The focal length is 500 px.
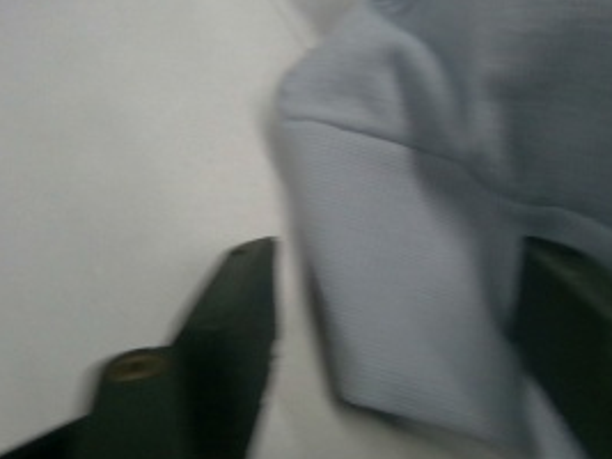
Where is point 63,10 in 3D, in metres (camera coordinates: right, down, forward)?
(-0.070, -0.064, 0.153)

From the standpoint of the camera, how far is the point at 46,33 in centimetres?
15.0

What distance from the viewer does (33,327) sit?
0.11 metres

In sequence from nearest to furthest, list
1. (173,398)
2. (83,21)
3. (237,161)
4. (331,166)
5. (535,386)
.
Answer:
(173,398) → (535,386) → (331,166) → (237,161) → (83,21)

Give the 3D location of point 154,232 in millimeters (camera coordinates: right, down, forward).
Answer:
(-35, 1, 122)

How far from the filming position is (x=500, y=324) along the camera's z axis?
9.1 centimetres

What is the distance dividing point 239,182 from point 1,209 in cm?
5.7

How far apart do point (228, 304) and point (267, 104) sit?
78 millimetres

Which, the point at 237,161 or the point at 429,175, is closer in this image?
the point at 429,175

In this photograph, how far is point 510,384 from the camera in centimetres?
8.6

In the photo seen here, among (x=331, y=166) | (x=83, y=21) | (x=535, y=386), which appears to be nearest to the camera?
(x=535, y=386)

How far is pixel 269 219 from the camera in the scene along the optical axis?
0.12m

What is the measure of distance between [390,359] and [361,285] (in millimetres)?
15

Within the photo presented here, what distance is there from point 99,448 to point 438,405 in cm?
5.9

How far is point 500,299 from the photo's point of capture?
9.2 centimetres

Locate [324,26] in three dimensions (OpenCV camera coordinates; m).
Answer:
(0.006, -0.060, 0.149)

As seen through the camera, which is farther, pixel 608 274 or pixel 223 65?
pixel 223 65

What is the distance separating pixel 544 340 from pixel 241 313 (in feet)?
0.16

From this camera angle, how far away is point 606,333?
0.06m

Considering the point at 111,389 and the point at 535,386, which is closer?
the point at 111,389

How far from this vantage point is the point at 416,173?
0.336 feet

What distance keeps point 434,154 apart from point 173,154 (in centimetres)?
6.7

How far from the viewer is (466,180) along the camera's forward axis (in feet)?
0.32
